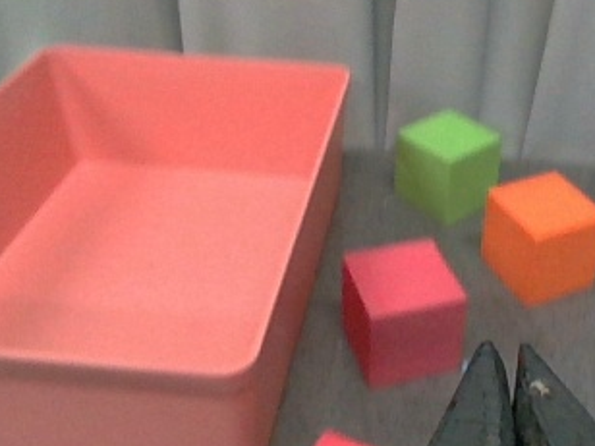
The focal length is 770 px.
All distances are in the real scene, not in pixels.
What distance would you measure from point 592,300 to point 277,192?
0.268 m

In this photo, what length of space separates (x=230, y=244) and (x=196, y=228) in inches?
1.37

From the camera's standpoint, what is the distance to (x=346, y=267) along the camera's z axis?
468 mm

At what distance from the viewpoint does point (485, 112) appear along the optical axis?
0.685 meters

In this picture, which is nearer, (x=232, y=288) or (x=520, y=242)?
(x=520, y=242)

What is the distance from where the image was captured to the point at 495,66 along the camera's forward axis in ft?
2.166

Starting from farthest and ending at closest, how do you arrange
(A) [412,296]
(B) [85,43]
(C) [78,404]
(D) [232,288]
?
(B) [85,43]
(D) [232,288]
(A) [412,296]
(C) [78,404]

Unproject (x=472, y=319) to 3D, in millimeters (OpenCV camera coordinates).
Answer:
(118, 65, 509)

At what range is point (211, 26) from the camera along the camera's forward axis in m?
0.684

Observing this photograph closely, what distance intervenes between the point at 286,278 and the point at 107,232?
0.800ft

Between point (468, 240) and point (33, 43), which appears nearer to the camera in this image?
point (468, 240)

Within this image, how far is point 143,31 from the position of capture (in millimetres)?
701

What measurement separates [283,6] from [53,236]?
0.259 metres

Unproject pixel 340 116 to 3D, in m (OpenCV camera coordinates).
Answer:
(0.033, -0.078, 0.571)

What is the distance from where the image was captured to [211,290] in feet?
1.791

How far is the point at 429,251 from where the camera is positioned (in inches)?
18.60

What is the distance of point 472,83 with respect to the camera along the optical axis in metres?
0.657

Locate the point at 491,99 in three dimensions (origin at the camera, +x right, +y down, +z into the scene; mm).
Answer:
(174, -111, 677)

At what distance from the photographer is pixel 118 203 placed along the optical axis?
25.20 inches

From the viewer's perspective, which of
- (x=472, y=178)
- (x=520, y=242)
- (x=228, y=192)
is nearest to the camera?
(x=520, y=242)

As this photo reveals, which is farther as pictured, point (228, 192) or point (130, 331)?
point (228, 192)

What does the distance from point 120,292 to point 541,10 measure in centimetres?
40.2

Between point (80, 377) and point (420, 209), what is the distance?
336 mm
